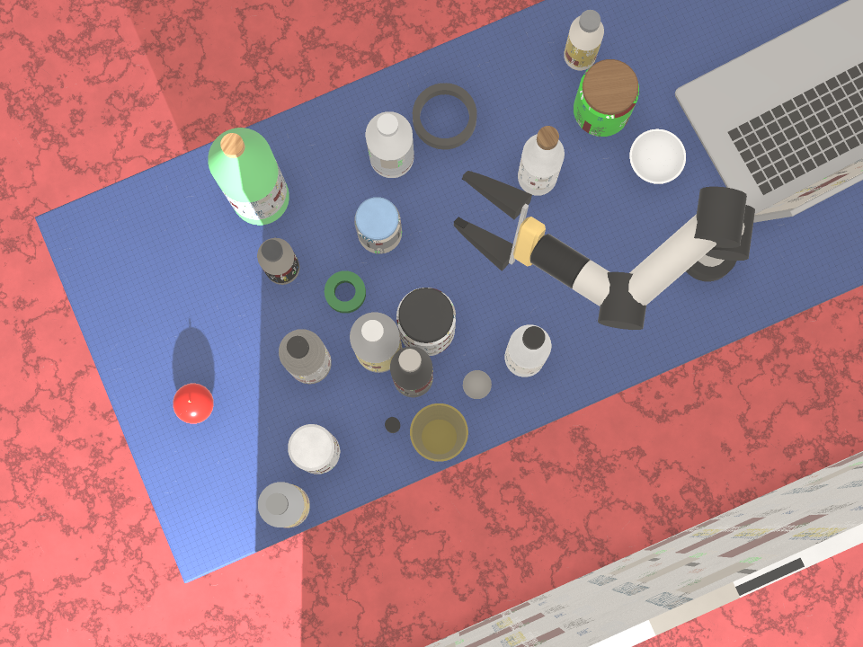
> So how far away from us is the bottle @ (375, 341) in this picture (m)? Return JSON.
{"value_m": 2.0}
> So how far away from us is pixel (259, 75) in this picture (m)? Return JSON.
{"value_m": 3.1}
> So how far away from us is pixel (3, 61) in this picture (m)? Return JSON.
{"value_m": 3.1}
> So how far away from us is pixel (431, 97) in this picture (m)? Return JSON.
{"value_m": 2.3}
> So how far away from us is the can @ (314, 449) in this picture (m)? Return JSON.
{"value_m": 2.1}
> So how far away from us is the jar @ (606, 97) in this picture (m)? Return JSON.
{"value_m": 2.2}
